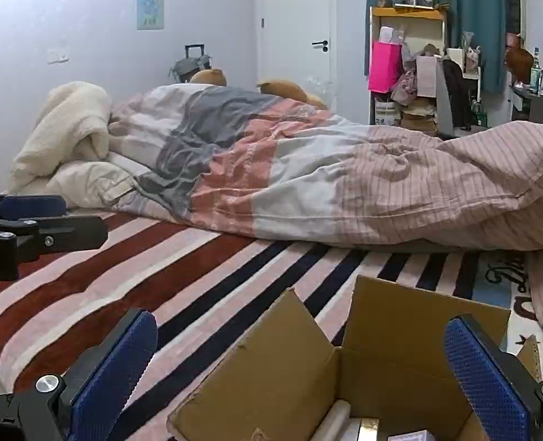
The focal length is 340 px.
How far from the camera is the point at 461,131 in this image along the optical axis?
1694 mm

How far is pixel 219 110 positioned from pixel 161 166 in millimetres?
203

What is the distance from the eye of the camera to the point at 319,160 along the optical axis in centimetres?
64.9

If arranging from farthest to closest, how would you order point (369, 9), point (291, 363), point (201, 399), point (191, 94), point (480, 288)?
point (369, 9) → point (191, 94) → point (480, 288) → point (291, 363) → point (201, 399)

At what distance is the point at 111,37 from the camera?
2.112 m

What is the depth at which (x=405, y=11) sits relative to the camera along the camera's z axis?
7.111 ft

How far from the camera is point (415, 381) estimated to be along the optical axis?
9.63 inches

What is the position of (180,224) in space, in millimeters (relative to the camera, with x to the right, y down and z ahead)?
(-194, 9, 720)

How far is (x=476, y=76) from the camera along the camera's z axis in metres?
2.040

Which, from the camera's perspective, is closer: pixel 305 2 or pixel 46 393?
pixel 46 393

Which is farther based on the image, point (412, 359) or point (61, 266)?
point (61, 266)

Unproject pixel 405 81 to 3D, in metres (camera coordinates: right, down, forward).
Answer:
(0.998, -1.053, 2.305)

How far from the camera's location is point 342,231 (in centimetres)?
57.8

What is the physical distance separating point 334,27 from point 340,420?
10.692 feet

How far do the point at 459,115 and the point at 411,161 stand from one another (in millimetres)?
1534

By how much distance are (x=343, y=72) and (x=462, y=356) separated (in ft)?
10.645

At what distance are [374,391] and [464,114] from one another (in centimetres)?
200.0

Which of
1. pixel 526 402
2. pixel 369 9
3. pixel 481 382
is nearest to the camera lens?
pixel 526 402

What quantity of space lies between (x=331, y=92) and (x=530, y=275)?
294.8 cm

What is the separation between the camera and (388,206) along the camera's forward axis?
53.1 cm

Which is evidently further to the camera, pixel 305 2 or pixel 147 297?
pixel 305 2

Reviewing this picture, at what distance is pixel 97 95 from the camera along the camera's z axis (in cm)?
86.0

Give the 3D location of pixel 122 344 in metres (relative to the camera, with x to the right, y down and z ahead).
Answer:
(-0.045, 0.037, 0.091)
